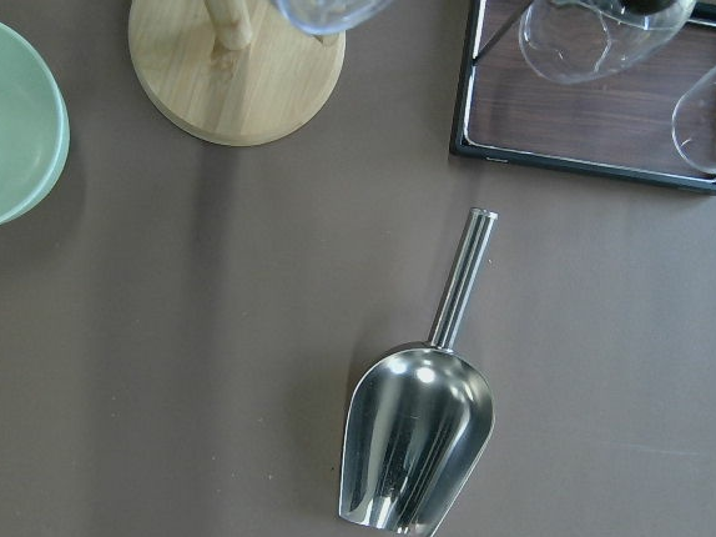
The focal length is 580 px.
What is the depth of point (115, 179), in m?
0.408
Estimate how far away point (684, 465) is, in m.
0.436
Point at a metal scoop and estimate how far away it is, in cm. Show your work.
Pixel: (420, 417)
Opposite edges: (393, 529), (473, 208)
Apparent size = sqrt((473 - 393)**2 + (529 - 208)**2) = 331 px
Actual size ~ 23.4 cm
Depth = focal length * actual size / apparent size = 580 * 23.4 / 331 = 41.0 cm
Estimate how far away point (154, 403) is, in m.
0.414
